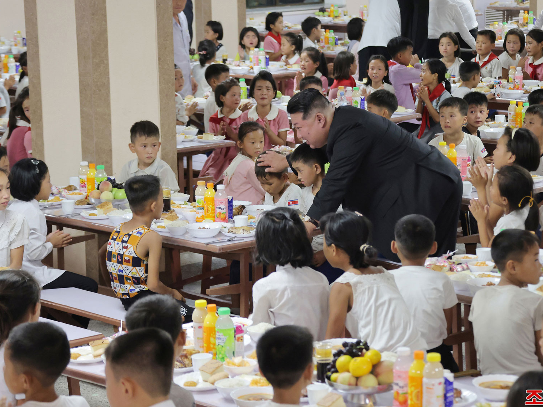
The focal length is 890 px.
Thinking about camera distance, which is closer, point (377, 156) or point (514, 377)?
point (514, 377)

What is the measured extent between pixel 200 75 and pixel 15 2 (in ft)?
14.5

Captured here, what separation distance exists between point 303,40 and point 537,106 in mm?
6131

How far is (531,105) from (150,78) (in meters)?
2.52

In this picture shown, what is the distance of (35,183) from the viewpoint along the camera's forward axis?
4.77m

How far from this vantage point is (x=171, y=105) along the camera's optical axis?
5.94 m

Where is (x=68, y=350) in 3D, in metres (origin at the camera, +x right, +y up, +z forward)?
(-0.60, -0.43, 2.64)

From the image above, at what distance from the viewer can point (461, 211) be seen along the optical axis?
565cm

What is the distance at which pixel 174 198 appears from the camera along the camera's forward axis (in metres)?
5.29

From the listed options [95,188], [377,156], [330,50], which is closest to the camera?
[377,156]

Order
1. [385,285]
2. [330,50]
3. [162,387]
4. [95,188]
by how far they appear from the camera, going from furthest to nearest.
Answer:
[330,50] > [95,188] > [385,285] > [162,387]

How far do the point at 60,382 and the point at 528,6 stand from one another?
12092 millimetres

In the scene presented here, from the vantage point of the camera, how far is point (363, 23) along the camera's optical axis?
10887 millimetres

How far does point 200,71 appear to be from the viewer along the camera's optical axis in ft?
30.8

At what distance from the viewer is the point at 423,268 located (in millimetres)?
3429

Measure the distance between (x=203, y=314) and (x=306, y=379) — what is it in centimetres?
85

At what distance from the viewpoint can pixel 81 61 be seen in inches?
220

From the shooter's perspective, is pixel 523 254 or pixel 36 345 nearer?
pixel 36 345

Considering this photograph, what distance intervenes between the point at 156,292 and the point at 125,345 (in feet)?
6.02

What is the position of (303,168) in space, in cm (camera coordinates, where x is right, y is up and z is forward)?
(17, 19, 468)

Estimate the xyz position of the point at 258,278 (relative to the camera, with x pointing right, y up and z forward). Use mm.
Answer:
(-67, -390, 4647)

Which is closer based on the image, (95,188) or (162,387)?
(162,387)

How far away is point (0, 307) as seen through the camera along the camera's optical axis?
9.99 ft
